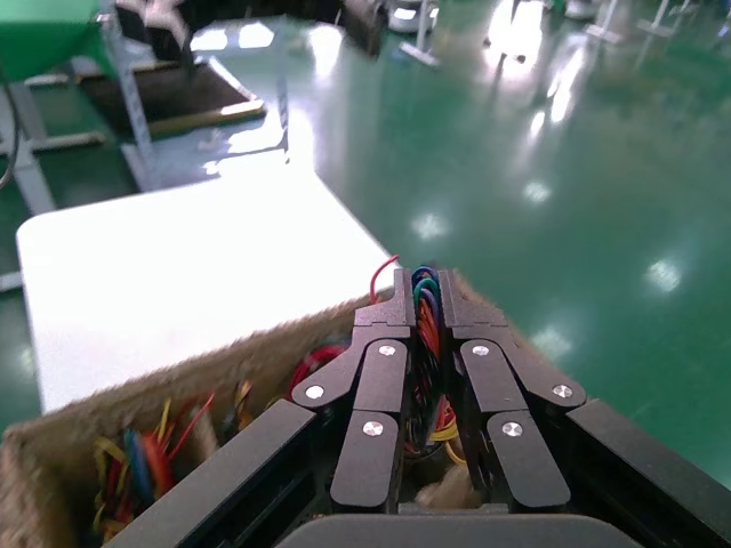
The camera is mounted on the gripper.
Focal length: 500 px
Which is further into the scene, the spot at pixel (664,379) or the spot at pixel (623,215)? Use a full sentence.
For the spot at pixel (664,379) versus the spot at pixel (623,215), the deeper object is the spot at pixel (623,215).

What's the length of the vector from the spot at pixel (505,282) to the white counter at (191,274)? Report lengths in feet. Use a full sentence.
The direct distance between the spot at pixel (505,282) and the white counter at (191,274) works out to 4.3 ft.

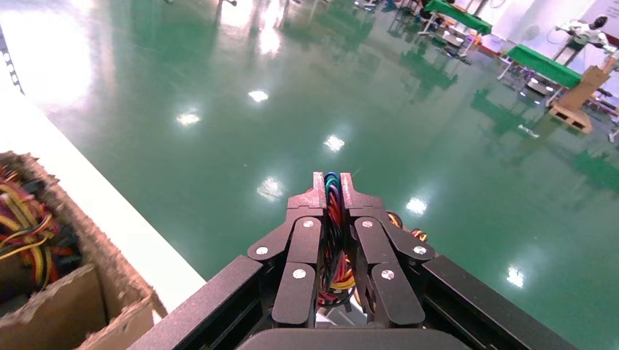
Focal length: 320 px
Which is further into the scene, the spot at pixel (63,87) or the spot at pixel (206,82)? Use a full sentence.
For the spot at pixel (63,87) versus the spot at pixel (206,82), the deeper object is the spot at pixel (206,82).

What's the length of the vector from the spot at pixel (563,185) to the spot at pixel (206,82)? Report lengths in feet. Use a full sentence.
The direct distance between the spot at pixel (563,185) and the spot at pixel (206,82) works out to 10.8 ft.

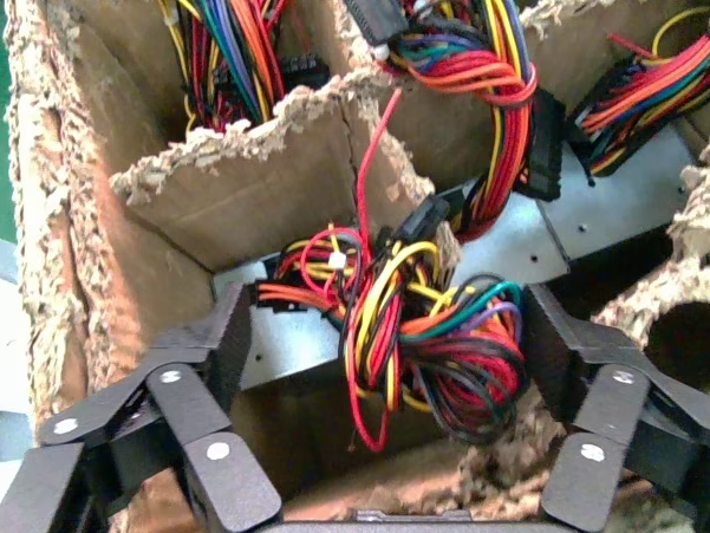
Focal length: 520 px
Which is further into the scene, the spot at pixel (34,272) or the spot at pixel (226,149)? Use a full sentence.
For the spot at pixel (34,272) versus the spot at pixel (226,149), the deeper object is the spot at pixel (226,149).

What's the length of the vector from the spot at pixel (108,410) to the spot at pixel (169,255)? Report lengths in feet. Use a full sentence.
The direct distance between the spot at pixel (108,410) and the spot at pixel (169,255) works out to 0.5 ft.

